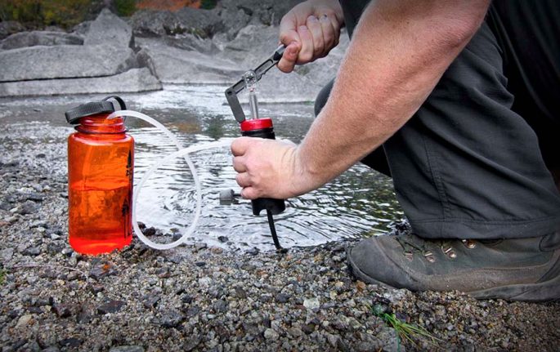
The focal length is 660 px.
the clear plastic hose seen at x=159, y=164 / the orange water bottle seen at x=100, y=179 distance	8.6cm
the hiking boot seen at x=462, y=265 depth	87.5cm
measured depth of the clear plastic hose seen at x=159, y=164	95.2cm
point-to-point distance the black pump lever seen at x=242, y=83–the hiking boot seen at x=462, y=265	41.7cm
line length the surface at x=385, y=124 to the surface at x=547, y=128	31.1cm
